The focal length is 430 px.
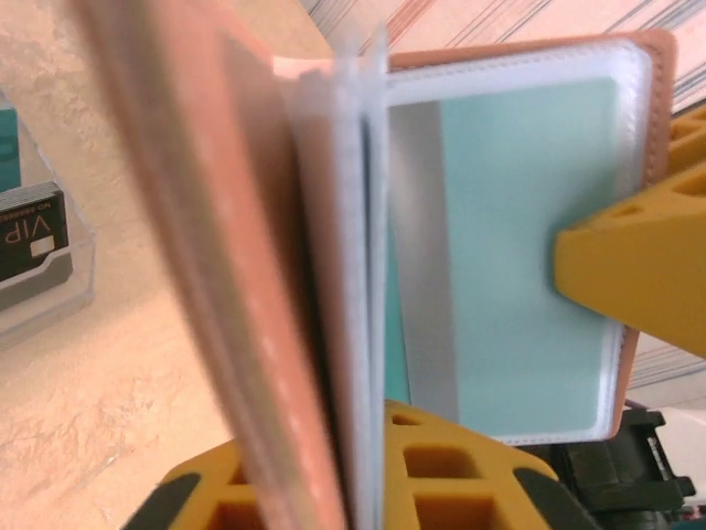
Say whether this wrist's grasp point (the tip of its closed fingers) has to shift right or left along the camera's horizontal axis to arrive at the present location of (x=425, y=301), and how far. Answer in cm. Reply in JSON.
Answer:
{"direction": "right", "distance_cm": 1.8}

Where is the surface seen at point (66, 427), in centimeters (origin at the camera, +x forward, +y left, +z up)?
(21.0, 13.9, -8.2)

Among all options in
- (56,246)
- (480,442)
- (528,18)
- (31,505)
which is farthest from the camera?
(528,18)

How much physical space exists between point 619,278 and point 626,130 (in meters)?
0.03

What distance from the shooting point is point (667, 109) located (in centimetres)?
8.5

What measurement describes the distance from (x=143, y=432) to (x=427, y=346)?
195 mm

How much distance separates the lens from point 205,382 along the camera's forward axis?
0.27 meters

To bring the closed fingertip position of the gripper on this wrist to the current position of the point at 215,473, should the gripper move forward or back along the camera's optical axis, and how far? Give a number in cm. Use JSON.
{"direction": "back", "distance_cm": 3.0}

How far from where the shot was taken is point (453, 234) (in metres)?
0.10

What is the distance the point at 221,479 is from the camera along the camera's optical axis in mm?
62

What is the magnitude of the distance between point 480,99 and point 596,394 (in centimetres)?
7.8

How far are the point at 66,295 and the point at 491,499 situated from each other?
252mm

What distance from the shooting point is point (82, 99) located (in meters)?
0.30

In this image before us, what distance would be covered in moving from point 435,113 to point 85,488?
23.2 cm

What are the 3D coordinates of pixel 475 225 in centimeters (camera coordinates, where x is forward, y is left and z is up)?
(9.5, -2.8, 0.8)

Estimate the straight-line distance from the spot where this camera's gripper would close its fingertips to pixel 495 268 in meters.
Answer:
0.05

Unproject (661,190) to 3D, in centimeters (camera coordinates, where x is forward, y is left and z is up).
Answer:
(8.6, -6.3, 1.4)

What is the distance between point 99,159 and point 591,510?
441mm

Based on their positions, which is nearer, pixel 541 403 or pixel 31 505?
pixel 541 403

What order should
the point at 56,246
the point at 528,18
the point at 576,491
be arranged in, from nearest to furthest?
the point at 56,246 < the point at 576,491 < the point at 528,18

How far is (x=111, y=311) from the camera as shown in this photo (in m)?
0.25

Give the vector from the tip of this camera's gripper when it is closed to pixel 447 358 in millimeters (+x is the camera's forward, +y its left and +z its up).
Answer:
(15, -24, 10)

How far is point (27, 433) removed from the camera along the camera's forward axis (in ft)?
0.65

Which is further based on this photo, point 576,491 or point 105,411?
point 576,491

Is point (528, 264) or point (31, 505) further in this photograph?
point (31, 505)

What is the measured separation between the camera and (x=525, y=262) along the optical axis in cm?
9.7

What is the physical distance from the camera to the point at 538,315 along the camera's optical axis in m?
0.10
